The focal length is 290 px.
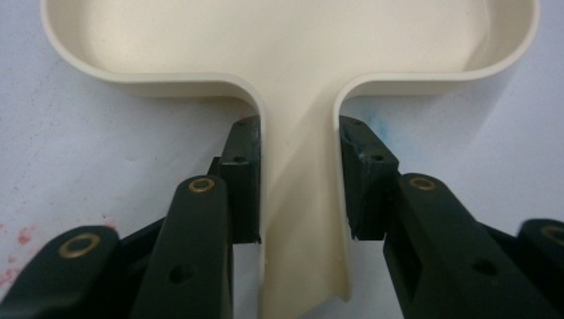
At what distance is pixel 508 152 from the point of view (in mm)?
124

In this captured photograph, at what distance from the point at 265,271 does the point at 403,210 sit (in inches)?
1.92

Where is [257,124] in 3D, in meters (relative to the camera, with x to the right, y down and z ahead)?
(-0.007, -0.011, 0.090)

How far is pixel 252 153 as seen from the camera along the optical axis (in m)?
0.073

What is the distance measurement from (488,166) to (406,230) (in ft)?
0.292

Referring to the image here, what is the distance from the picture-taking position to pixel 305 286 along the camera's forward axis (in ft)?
0.297

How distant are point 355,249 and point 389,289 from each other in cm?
2.1

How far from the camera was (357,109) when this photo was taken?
116 millimetres

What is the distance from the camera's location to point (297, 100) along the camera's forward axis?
0.345 ft

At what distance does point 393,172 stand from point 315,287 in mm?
47

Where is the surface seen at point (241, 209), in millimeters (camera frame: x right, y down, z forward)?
(-10, 12, 71)

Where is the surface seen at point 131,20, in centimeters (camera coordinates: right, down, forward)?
(-5.8, -5.3, 11.0)

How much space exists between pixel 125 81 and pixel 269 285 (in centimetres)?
7.6

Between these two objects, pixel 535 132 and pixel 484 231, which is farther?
pixel 535 132

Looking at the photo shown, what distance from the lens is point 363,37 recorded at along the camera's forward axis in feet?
0.362

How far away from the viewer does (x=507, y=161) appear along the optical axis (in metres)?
0.123

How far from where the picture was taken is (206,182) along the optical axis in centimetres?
6.7

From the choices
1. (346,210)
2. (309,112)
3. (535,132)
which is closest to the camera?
(346,210)

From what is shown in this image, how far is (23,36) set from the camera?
0.403 ft

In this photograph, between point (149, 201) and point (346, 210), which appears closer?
point (346, 210)

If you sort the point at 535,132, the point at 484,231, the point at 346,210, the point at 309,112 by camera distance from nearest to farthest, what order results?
the point at 484,231 < the point at 346,210 < the point at 309,112 < the point at 535,132

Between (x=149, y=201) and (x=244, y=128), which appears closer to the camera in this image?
(x=244, y=128)
